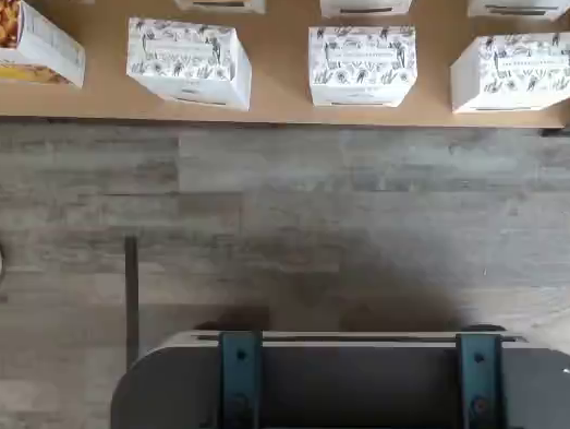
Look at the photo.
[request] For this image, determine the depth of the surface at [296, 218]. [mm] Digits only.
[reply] 1000
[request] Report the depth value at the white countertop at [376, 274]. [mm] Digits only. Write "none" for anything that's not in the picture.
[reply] none
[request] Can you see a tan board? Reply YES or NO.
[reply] YES
